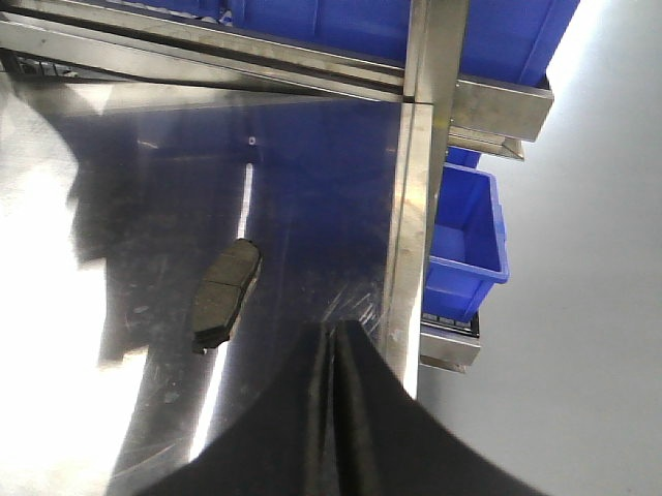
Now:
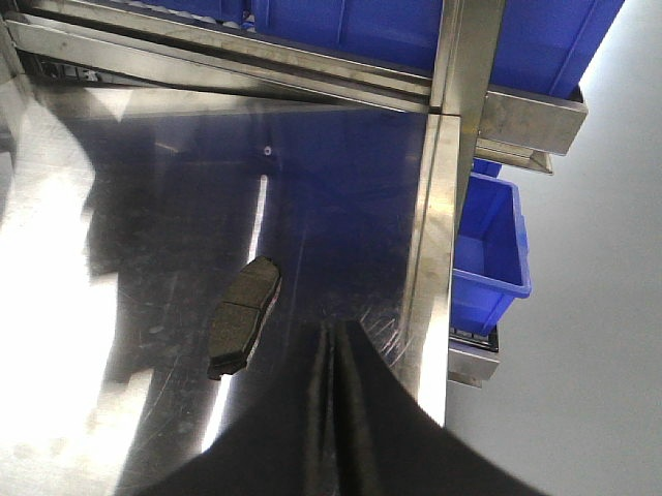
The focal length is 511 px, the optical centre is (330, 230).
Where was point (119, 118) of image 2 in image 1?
[100, 112]
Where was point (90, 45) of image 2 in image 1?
[69, 42]
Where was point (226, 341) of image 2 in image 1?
[209, 317]
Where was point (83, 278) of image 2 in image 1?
[69, 263]
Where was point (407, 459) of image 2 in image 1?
on the gripper
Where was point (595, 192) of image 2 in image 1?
[571, 182]
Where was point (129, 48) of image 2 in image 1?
[108, 43]
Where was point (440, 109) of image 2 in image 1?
[413, 98]
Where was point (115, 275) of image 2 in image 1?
[103, 260]
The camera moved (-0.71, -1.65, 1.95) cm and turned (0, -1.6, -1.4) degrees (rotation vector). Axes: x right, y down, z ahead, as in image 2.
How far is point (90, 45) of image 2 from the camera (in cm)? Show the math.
In image 1: (69, 42)
Lens distortion: small
With the camera's turn undone = (69, 42) rotated by (0, 1.6, 1.4) degrees = (91, 38)
Disparity in y = 38 − 45 = -7 px, too small to triangulate
Estimated depth ≈ 68.0 cm
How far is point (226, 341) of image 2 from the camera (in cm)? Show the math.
In image 1: (209, 317)
Lens distortion: small
With the camera's turn undone = (209, 317) rotated by (0, 1.6, 1.4) degrees = (222, 314)
Disparity in y = 314 − 341 = -27 px
Pixels from centre = 314 − 230 = 84 px
Depth = (focal length × move down − pixels from centre × move ahead) / disparity = (511 × (-1.65) − 84 × 1.95) / (-27) = (-843.15 − 163.8) / (-27) = -1006.95 / (-27) = 37.3 cm
